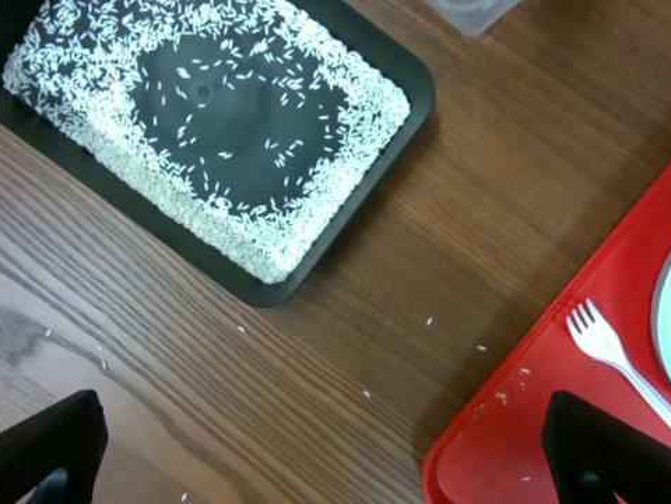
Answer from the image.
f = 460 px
Query: I need to know if point x=330, y=206 is closer than 70 centimeters to the camera. Yes or no?
Result: yes
Query: Looking at this photo, what's the depth of point x=368, y=245?
Result: 32.9 centimeters
Query: please estimate depth for point x=16, y=392
Result: 34.3 centimeters
Query: what is distance of point x=108, y=261 to the camera
Result: 33.1 centimeters
Query: Estimate the true distance between point x=368, y=245 and point x=41, y=450.
Result: 26.8 centimeters
Query: Estimate depth: point x=345, y=179.
Result: 31.9 centimeters
Query: Compute the depth of point x=41, y=450 in camera coordinates.
Result: 7.4 centimeters
